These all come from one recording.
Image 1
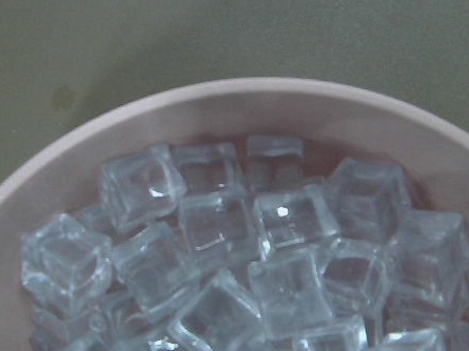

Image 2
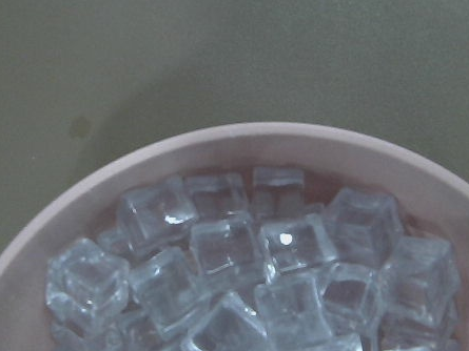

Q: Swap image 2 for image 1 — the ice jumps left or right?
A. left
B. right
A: A
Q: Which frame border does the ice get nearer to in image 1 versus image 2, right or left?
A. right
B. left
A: B
